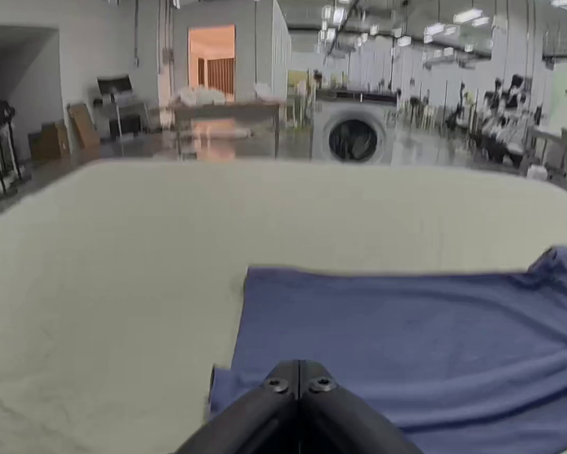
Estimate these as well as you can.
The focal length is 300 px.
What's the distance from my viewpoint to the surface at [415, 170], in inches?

38.0 inches

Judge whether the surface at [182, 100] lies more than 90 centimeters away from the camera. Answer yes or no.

Yes

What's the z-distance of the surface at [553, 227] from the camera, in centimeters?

56.5 centimeters

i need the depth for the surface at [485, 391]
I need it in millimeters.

227 millimeters

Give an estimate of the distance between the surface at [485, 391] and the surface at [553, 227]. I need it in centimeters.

62.3 centimeters

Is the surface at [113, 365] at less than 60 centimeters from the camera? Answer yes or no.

Yes

